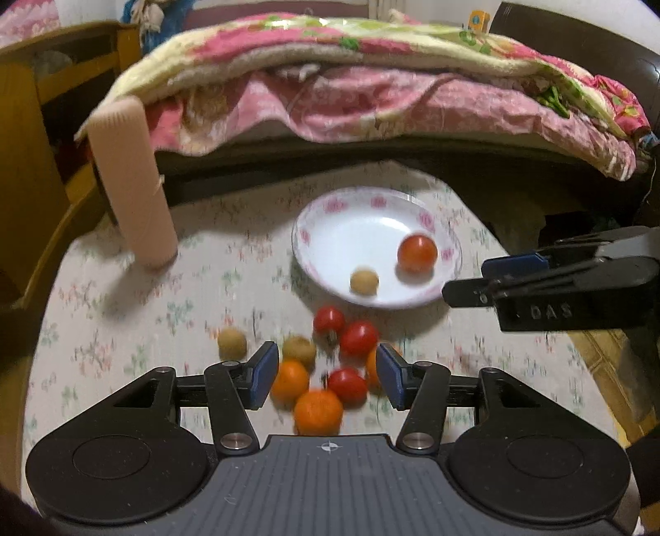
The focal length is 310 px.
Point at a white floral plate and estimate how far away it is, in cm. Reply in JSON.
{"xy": [349, 229], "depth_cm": 36.0}
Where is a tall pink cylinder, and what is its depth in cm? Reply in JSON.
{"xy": [118, 131], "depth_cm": 19.3}
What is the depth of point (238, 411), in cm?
7.3
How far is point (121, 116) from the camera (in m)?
0.188
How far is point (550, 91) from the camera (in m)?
0.493
